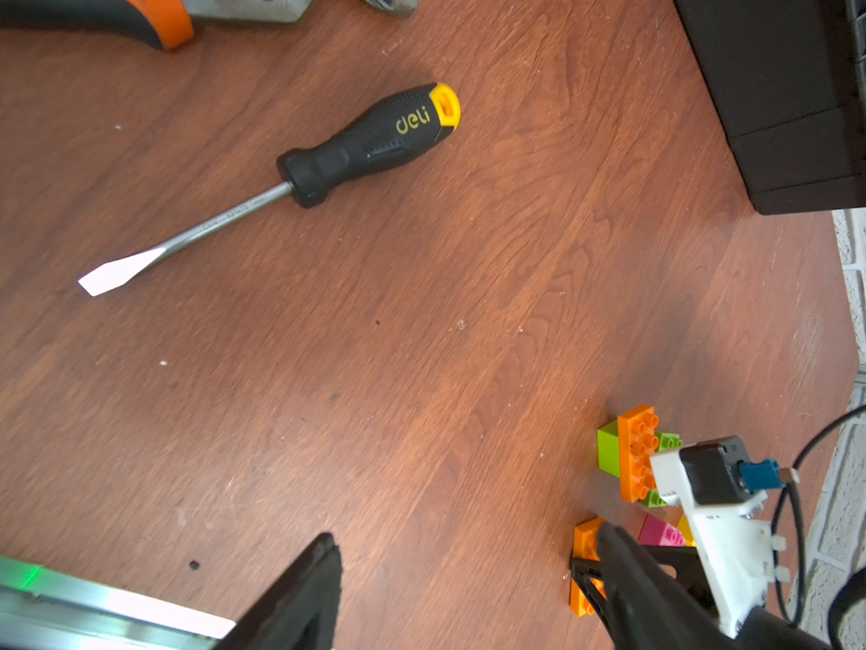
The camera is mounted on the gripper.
To make the black-and-yellow screwdriver at (x=356, y=147)'s bounding box enclose the orange-handled wrench at (x=158, y=23) as well, do you extend it on the right or left side?
Answer:
Left.
Suppose the black-and-yellow screwdriver at (x=356, y=147) was accidentally set down in the orange-handled wrench at (x=158, y=23)'s spot. To return it, should it go right or left in this view?
Answer:
Right.
